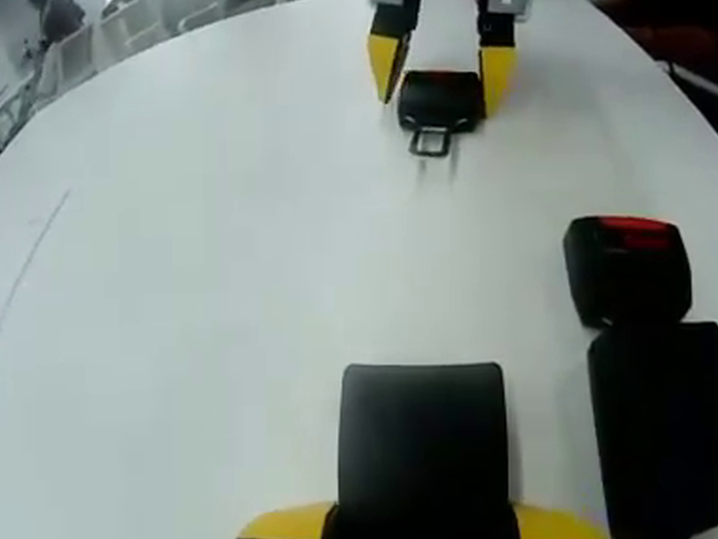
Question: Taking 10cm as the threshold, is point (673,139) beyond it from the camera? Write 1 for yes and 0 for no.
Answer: 1

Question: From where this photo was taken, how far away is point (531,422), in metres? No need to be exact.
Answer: 0.13m

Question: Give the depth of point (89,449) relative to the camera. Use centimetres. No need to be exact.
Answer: 15cm

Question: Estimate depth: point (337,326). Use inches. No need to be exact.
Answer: 7in

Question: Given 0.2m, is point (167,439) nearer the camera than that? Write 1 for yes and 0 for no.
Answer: 1

